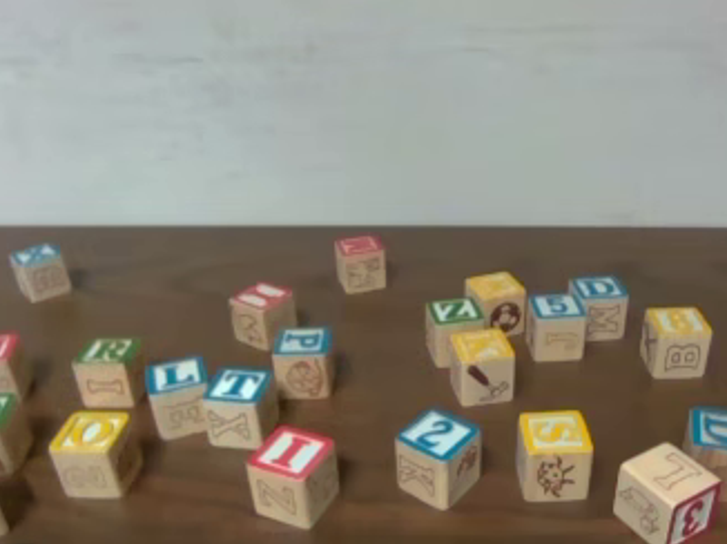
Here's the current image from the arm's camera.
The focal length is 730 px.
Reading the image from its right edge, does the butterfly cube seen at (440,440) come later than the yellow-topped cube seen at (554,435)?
yes

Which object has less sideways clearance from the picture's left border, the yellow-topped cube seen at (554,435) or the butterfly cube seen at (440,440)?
the butterfly cube

